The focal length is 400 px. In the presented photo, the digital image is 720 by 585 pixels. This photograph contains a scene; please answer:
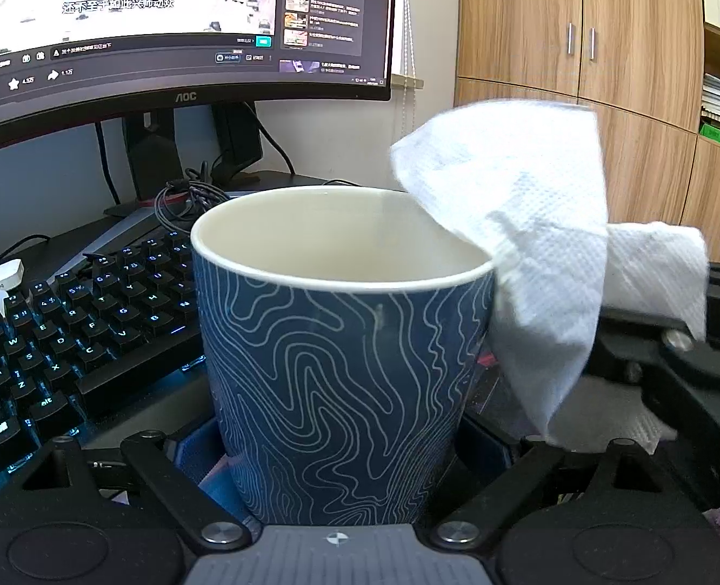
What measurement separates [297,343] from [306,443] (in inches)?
1.09

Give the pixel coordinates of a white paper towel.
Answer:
(525,256)

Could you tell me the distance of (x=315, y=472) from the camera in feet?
0.306

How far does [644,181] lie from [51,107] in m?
1.361

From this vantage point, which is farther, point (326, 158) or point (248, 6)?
point (326, 158)

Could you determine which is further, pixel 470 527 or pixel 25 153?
pixel 25 153

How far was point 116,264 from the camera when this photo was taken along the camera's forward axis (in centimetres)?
22.1

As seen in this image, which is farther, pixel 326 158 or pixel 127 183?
pixel 326 158

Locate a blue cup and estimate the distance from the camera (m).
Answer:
[340,364], 0.080 m

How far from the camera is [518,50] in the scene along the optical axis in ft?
3.422

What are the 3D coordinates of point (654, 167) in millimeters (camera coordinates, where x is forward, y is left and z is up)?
(941, -895, 390)

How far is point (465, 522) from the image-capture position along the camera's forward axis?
63mm

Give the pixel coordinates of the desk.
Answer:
(279, 180)

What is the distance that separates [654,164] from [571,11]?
1.763 ft

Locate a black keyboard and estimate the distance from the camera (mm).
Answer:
[49,343], 148 mm

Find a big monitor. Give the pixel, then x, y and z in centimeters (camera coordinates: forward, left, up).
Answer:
[157, 24], at (27.3, 18.0, 24.8)

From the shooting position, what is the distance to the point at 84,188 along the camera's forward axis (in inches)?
15.55

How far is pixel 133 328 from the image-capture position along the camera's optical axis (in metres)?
0.165

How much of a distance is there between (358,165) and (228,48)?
539 millimetres

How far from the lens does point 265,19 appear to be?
1.150ft

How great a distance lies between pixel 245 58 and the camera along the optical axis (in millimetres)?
359

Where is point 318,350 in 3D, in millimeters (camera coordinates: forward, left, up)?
(79, 8, -11)
